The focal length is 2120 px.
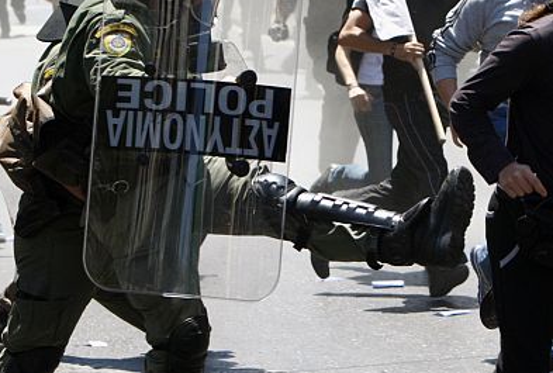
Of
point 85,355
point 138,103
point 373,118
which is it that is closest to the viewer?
point 138,103

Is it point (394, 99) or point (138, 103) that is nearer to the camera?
point (138, 103)

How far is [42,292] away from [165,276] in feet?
1.18

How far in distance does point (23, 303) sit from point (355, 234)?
0.89m

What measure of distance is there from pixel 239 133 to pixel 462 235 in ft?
2.13

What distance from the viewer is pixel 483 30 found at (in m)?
7.56

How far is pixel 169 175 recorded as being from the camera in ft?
17.4

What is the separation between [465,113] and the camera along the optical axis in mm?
5321

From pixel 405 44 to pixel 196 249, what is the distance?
3776mm

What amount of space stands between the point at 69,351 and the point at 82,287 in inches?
118

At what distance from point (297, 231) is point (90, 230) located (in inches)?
21.1

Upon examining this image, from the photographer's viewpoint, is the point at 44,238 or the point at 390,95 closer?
the point at 44,238

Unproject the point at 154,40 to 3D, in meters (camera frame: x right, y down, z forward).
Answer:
(-0.30, -0.36, 5.26)

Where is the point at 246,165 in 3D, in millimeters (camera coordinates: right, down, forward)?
(-73, -53, 5289)

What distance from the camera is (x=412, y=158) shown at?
30.5 ft

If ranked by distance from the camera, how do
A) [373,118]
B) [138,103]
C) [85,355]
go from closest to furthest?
[138,103] < [85,355] < [373,118]

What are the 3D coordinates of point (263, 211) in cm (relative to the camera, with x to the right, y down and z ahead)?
(-3, 6, 540)

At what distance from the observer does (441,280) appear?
9315 millimetres

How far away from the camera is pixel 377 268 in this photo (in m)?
5.68

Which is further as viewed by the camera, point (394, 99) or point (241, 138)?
point (394, 99)

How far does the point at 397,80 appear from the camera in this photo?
937 cm

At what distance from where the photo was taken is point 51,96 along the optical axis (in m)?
5.41

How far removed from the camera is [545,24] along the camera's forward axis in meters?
5.31
